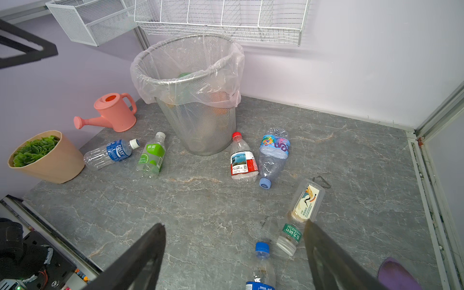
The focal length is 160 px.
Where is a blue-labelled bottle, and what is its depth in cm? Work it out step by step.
Location: (116, 150)
Edge pixels: (108, 143), (115, 161)
Apparent span = sqrt((115 - 108)**2 + (161 - 143)**2) = 19 px
Actual span ~ 6.2 cm
Distance from the camera = focal length * actual span / apparent span = 160 * 6.2 / 19 = 52.2 cm
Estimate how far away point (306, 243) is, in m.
0.093
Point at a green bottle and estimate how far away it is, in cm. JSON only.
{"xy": [150, 161], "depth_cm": 50.3}
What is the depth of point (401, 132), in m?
0.558
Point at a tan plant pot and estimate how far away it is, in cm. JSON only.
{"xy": [61, 164], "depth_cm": 50.9}
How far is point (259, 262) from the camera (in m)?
0.360
